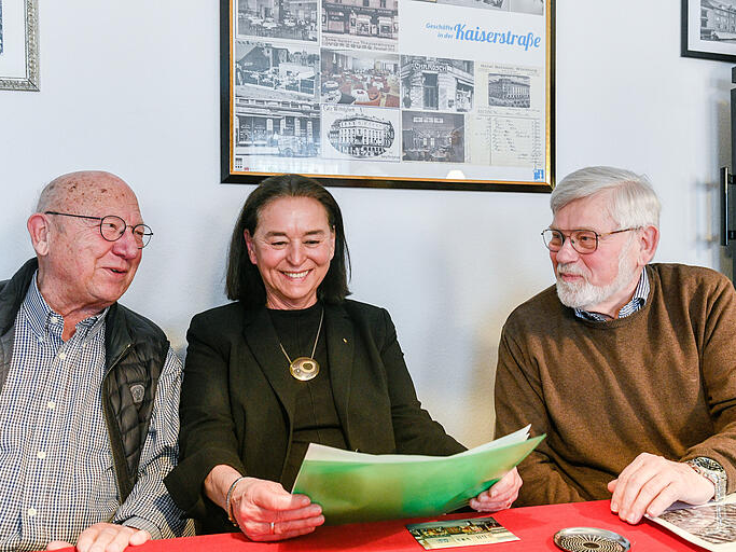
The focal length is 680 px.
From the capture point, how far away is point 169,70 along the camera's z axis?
79.4 inches

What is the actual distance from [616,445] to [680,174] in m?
1.26

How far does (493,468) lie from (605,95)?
1.80m

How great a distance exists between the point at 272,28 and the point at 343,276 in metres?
0.81

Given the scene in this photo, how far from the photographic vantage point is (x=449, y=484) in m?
1.00

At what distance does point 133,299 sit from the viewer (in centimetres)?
203

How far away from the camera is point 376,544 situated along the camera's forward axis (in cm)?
103

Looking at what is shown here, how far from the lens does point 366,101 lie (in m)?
2.17

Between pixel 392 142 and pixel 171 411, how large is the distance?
1.10 meters

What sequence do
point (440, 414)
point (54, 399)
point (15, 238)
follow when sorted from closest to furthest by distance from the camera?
point (54, 399) → point (15, 238) → point (440, 414)

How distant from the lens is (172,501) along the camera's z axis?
147 cm

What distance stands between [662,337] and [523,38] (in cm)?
117

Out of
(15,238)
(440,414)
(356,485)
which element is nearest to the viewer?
(356,485)

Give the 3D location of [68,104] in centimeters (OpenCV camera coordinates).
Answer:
(-85, -49, 195)

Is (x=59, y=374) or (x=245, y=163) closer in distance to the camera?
(x=59, y=374)

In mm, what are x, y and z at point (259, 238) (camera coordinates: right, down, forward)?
(-275, -94, 1728)

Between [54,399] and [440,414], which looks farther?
[440,414]

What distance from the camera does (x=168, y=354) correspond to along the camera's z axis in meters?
1.71

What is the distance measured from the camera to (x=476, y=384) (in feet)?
7.63

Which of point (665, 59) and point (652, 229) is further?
point (665, 59)

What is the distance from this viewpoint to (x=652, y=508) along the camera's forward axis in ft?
3.65

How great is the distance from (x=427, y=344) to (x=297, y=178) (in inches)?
30.7

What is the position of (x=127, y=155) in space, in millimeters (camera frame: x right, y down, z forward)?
(-700, -350, 1994)
